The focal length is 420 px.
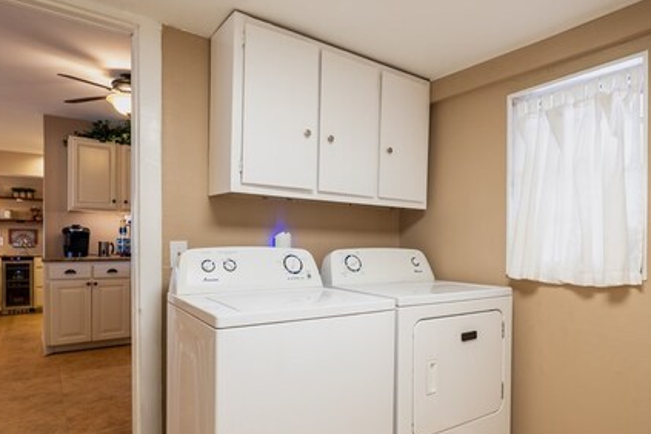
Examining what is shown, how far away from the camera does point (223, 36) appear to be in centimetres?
212

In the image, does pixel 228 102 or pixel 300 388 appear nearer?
pixel 300 388

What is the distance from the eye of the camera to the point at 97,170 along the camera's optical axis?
483 centimetres

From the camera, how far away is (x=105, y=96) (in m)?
4.12

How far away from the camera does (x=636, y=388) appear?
5.70ft

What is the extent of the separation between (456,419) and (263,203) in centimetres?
149

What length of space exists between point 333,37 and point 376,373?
5.42ft

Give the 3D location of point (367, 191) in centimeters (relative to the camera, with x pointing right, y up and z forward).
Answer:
(24, 13, 240)

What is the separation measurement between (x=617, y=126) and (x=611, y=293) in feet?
2.50

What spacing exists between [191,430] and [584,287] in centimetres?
186

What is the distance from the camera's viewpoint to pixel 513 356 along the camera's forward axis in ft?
7.32

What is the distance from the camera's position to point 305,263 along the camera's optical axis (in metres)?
2.18

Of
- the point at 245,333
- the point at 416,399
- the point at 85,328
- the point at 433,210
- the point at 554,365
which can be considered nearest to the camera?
the point at 245,333

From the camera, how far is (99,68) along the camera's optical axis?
353 cm

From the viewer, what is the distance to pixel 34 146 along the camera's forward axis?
645 cm

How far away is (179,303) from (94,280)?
11.3 ft

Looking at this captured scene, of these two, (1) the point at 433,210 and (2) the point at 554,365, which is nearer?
(2) the point at 554,365

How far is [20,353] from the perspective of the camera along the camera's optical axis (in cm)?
451

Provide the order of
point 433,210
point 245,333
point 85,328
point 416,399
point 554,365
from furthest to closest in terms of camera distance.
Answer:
point 85,328 → point 433,210 → point 554,365 → point 416,399 → point 245,333

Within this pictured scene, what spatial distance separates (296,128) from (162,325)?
1.16 meters

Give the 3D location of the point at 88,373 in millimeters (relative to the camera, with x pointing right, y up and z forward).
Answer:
(-2116, -1417, 3843)

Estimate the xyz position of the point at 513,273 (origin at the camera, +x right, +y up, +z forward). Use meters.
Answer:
(1.02, -0.31, 2.21)
